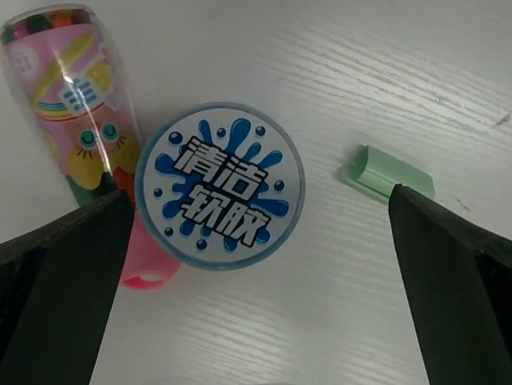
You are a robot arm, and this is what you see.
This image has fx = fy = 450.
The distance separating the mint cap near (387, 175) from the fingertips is 9 centimetres.
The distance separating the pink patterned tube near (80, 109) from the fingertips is 9 centimetres.
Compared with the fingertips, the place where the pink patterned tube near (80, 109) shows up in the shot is higher.
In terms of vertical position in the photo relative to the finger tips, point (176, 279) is further down.
